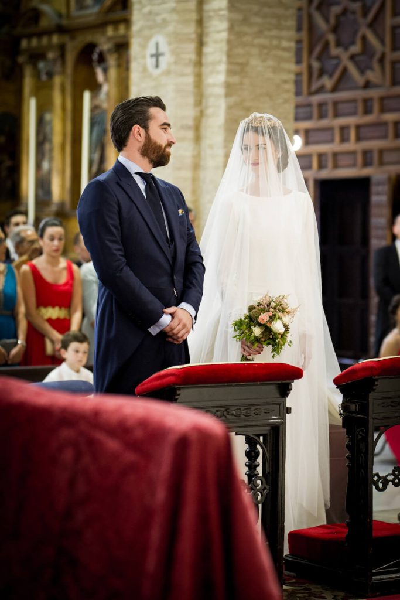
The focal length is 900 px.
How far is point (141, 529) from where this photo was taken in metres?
1.42

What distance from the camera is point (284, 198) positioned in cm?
415

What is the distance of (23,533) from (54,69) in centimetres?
1044

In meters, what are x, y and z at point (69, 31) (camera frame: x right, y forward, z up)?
(-1.63, 11.21, 3.36)

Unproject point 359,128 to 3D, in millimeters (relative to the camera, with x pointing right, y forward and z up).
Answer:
(2011, 11305, 2163)

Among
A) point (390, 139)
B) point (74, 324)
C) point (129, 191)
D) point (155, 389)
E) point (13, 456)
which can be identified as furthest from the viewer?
point (390, 139)

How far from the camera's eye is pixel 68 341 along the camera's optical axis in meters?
5.35

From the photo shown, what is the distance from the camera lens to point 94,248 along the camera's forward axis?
3426 millimetres

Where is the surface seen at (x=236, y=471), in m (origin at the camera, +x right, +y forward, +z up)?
(0.06, 1.44, -0.28)

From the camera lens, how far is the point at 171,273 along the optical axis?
11.9 ft

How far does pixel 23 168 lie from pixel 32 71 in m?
1.26

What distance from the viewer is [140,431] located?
4.75 ft

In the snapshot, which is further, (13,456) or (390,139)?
(390,139)

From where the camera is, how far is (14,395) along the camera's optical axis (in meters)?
1.63

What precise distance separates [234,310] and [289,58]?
17.1ft

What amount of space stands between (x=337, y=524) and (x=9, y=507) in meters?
2.66

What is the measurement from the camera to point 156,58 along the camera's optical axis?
8758mm

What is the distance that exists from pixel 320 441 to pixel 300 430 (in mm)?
142

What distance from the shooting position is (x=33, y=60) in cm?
1167

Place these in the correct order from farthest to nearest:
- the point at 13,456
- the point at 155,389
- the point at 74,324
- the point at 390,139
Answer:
the point at 390,139 → the point at 74,324 → the point at 155,389 → the point at 13,456

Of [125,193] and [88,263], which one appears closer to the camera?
[125,193]

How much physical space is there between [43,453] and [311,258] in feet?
9.18

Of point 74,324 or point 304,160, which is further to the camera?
point 304,160
